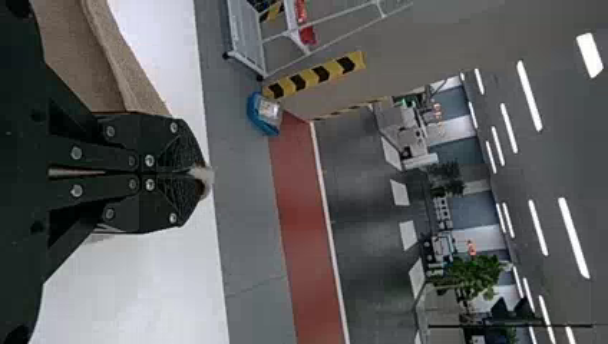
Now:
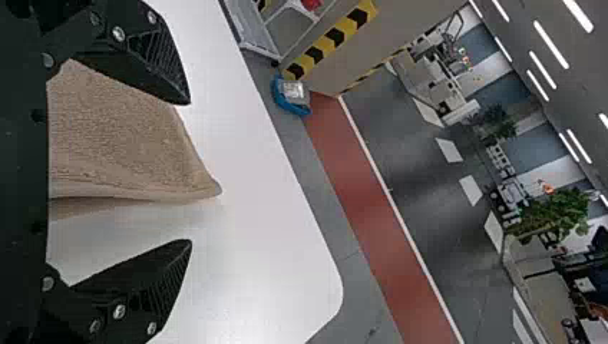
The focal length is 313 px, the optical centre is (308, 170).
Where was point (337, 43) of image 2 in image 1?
[321, 80]
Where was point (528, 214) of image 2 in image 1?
[449, 269]
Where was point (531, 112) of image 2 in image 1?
[479, 177]
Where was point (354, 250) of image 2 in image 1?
[280, 273]
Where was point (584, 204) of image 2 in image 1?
[496, 272]
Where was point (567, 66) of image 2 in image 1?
[516, 151]
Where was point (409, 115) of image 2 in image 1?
[373, 152]
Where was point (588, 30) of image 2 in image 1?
[538, 129]
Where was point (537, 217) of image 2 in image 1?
[455, 273]
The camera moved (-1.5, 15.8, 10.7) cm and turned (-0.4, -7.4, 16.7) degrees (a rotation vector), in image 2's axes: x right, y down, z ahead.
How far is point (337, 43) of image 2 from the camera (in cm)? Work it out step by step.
Same point in image 1: (321, 80)
Lens distortion: small
Without the rotation = (321, 80) rotated by (0.4, 7.4, -16.7) degrees = (334, 71)
Parallax in y = 71 - 43 = 28 px
Pixels from centre = 71 - 170 = -99 px
Depth = (focal length × move down - pixels from centre × move ahead) / parallax = (313 × 15.8 - (-99) × 10.7) / 28 = (4945.4 - (-1059.3)) / 28 = 6004.7 / 28 = 214.5 cm
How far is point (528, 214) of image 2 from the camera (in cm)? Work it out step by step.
Same point in image 1: (449, 269)
Lens distortion: small
Without the rotation = (449, 269) rotated by (0.4, 7.4, -16.7) degrees = (525, 220)
Parallax in y = 220 - 214 = 6 px, too small to triangulate
Estimated depth ≈ 758.8 cm
